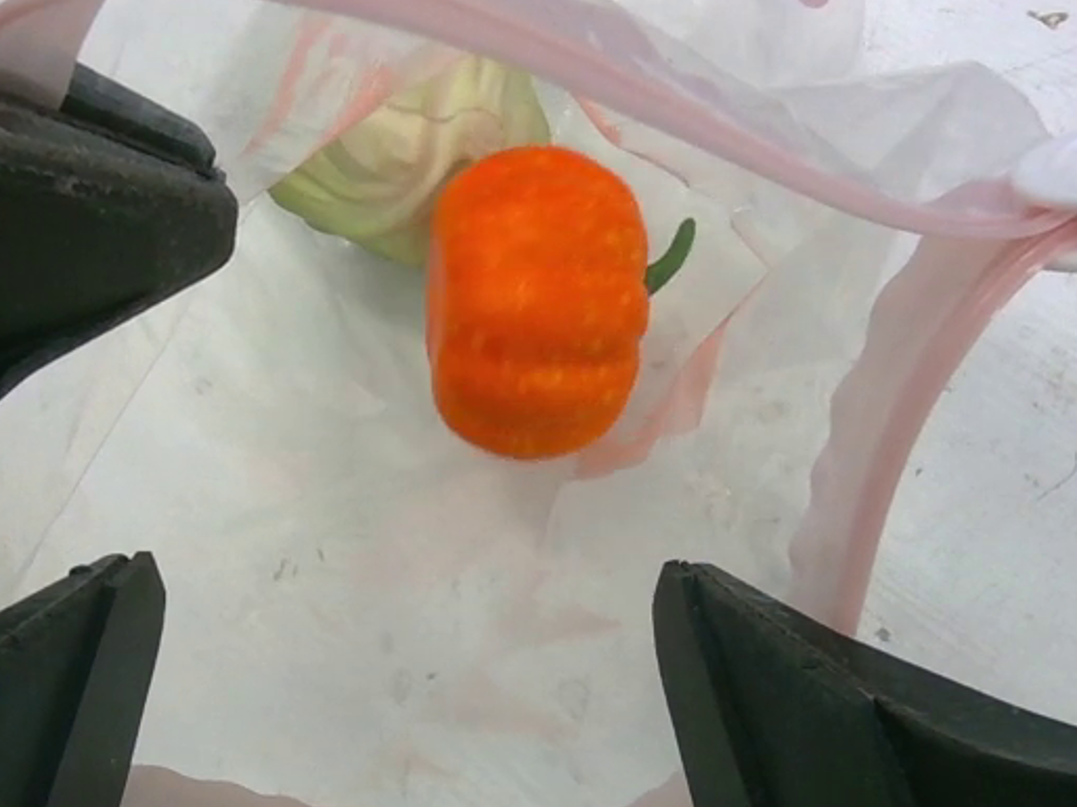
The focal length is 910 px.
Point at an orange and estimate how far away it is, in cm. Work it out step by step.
Position in the image: (537, 302)
Endpoints: (537, 145), (537, 457)
Span in the image = 457 − 145 = 312 px
Physical span ≈ 8.4 cm
Distance = focal length × physical span ÷ span in the image = 910 × 8.4 ÷ 312 = 24.5 cm
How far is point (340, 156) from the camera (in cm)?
26.5
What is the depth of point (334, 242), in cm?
35.7
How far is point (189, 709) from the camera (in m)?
0.334
